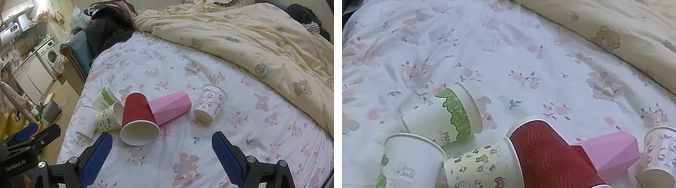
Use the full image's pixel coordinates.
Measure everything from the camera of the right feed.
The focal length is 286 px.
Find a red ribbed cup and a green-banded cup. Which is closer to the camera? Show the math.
Red ribbed cup: pixel (560, 179), depth ≈ 25.7 cm
Green-banded cup: pixel (444, 117), depth ≈ 31.9 cm
Compare the depths: 25.7 < 31.9
Closer: red ribbed cup
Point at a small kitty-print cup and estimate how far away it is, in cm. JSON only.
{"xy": [662, 158], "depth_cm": 30.8}
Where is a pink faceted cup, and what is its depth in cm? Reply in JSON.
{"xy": [611, 154], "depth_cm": 30.5}
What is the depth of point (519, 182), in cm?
26.6
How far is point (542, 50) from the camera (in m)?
0.537
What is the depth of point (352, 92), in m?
0.386
